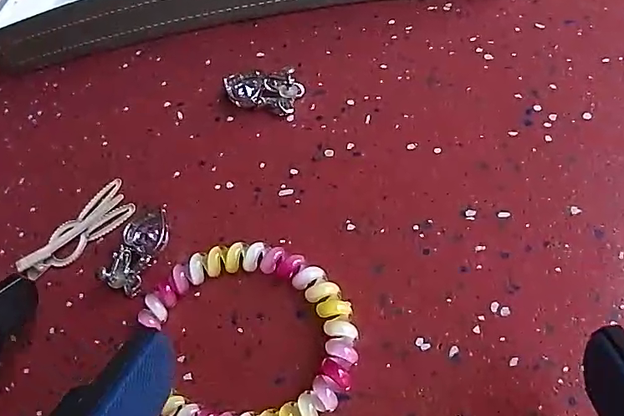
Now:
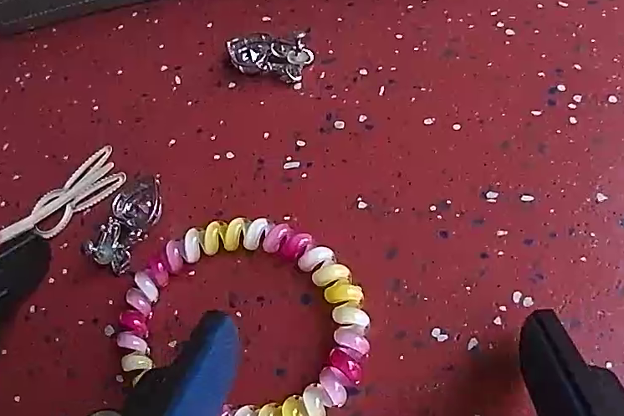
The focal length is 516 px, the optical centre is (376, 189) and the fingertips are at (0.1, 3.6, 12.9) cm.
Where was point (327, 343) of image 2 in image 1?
[319, 354]
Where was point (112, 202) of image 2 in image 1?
[123, 231]
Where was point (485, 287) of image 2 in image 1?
[465, 299]
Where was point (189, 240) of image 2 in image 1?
[193, 264]
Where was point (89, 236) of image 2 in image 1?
[102, 263]
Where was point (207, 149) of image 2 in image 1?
[208, 179]
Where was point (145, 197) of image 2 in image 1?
[153, 225]
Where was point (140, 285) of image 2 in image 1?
[151, 307]
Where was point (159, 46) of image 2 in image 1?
[161, 83]
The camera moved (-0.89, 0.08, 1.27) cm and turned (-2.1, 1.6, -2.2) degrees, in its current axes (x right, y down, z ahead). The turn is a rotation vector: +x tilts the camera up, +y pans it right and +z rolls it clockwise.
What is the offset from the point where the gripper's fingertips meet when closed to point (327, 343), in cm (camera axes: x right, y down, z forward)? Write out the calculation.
In image 1: (319, 354)
Lens distortion: small
With the camera's turn undone = (319, 354) rotated by (2.1, -1.6, 2.2) degrees = (299, 331)
Shift in x = 299 - 327 = -28 px
Pixels from centre = 299 - 376 = -77 px
Depth = (focal length × move right - pixels from centre × move ahead) / shift = (516 × (-0.89) - (-77) × 1.27) / (-28) = (-459.24 - (-97.79)) / (-28) = -361.45 / (-28) = 12.9 cm
Right of the camera ≈ -1.3 cm
Down from the camera ≈ 4.0 cm
From the fingertips = (right, down, depth) - fingertips = (-1.3, 4.0, 12.9) - (0.1, 3.6, 12.9) = (-1.4, 0.4, 0.0) cm
Would the fingertips close on that exact spot? yes
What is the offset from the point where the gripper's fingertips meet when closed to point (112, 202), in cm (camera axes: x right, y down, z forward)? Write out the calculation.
In image 1: (123, 231)
Lens distortion: too large to triangulate
Depth ≈ 16.2 cm
Right of the camera ≈ -9.1 cm
Down from the camera ≈ 0.4 cm
From the fingertips = (right, down, depth) - fingertips = (-9.1, 0.4, 16.2) - (0.1, 3.6, 12.9) = (-9.2, -3.2, 3.3) cm
Would the fingertips close on that exact spot? no
